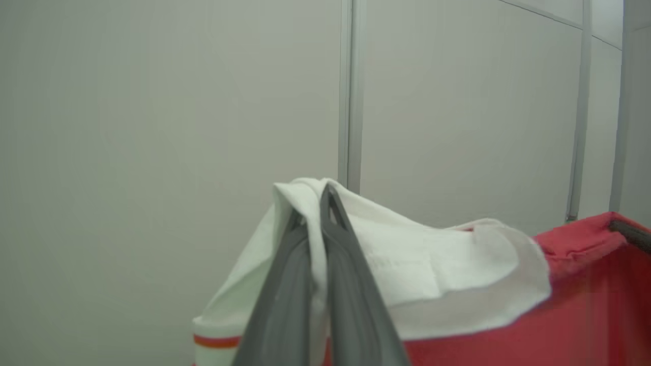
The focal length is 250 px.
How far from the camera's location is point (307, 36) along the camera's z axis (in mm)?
532

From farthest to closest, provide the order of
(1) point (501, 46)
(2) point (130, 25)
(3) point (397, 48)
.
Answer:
(1) point (501, 46) > (3) point (397, 48) > (2) point (130, 25)

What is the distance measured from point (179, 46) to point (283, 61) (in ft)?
0.657

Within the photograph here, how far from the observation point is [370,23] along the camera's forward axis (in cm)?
56.2

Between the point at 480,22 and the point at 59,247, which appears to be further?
the point at 480,22

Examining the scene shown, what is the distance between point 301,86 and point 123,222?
0.462 meters

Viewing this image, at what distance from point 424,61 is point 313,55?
11.35 inches

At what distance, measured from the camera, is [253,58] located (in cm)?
50.8

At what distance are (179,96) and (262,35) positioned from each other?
8.15 inches

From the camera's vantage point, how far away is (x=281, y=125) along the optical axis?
54.5cm

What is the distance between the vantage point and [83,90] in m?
0.436

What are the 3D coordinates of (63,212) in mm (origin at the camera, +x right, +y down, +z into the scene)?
(-497, 72, 453)

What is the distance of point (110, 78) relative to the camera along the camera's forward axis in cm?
45.3

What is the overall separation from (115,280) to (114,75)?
0.409 metres

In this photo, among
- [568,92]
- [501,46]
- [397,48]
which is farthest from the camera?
[568,92]

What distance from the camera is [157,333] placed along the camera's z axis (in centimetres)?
53.4

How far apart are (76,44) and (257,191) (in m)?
0.419

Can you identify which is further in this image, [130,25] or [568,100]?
[568,100]

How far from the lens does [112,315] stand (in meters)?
0.499

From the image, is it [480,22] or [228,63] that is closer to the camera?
[228,63]

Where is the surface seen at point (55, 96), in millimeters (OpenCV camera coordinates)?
(-470, -136, 412)

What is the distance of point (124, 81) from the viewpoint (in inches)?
18.15

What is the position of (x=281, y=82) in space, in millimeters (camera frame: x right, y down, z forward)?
(-91, -198, 532)
